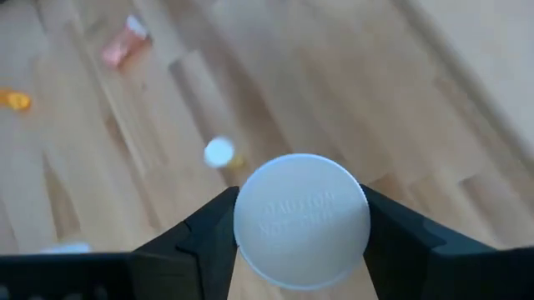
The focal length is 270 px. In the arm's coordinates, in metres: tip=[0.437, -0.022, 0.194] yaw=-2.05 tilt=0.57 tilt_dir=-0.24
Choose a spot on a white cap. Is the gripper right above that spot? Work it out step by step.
White cap: pixel (303, 219)
Where the gripper would land: (299, 196)
Gap right in the image ≈ 0.003 m
Gap up in the image ≈ -0.008 m
Image right, in the arm's axes = (cos(yaw), sin(yaw)) = (cos(-2.05), sin(-2.05)) = (-0.461, -0.887)
Image up, in the arm's axes = (-sin(yaw), cos(yaw)) = (0.887, -0.461)
Move = gap right × image right + gap up × image up = 0.003 × (-0.461, -0.887) + (-0.008) × (0.887, -0.461) = (-0.008, 0.001) m
Target = tip + move = (0.437, -0.022) + (-0.008, 0.001) = (0.429, -0.021) m
Distance to move = √((-0.008)² + 0.001²) = 0.008 m
Lined up (within 0.02 m)? 0.008 < 0.02, so yes
